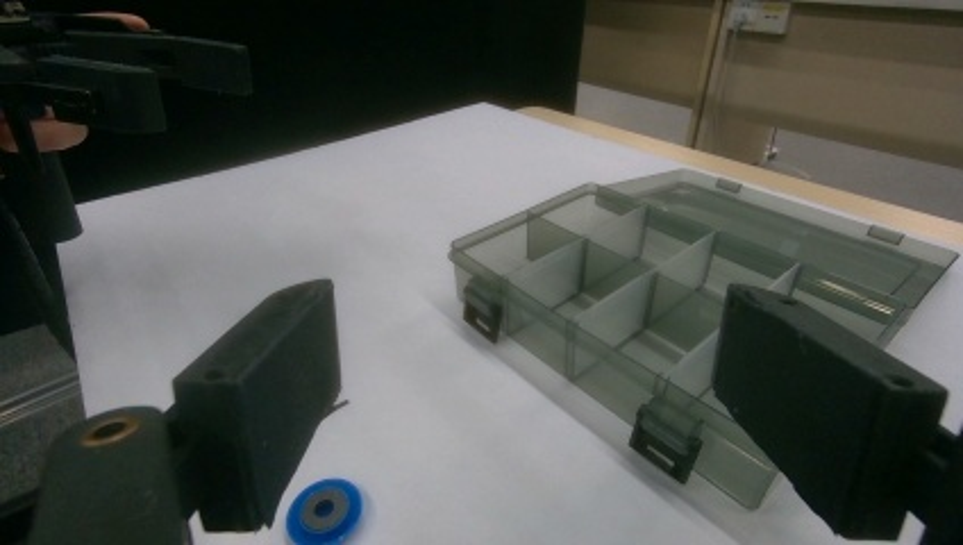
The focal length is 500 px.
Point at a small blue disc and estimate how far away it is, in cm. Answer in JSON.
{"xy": [325, 507], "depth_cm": 19.7}
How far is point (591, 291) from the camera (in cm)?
30.5
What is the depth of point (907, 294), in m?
0.293
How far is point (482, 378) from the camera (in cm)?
25.7
